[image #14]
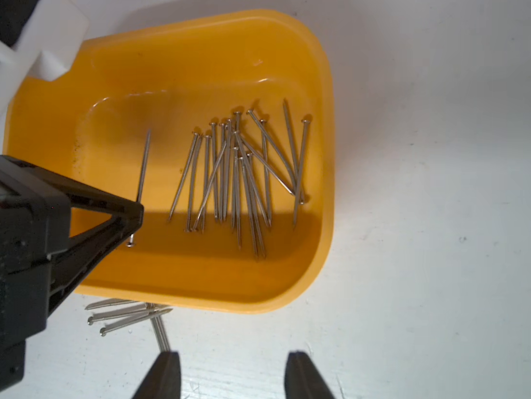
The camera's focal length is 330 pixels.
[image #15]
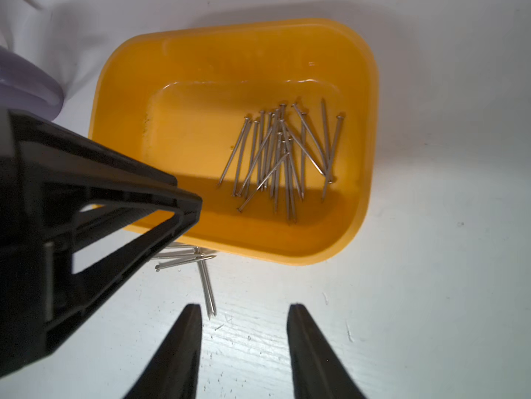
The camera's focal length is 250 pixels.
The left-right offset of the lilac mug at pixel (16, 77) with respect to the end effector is 251 millimetres to the left.
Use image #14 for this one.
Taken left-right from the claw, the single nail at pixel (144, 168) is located 76 millimetres to the left.
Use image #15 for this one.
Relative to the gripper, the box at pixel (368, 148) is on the right.
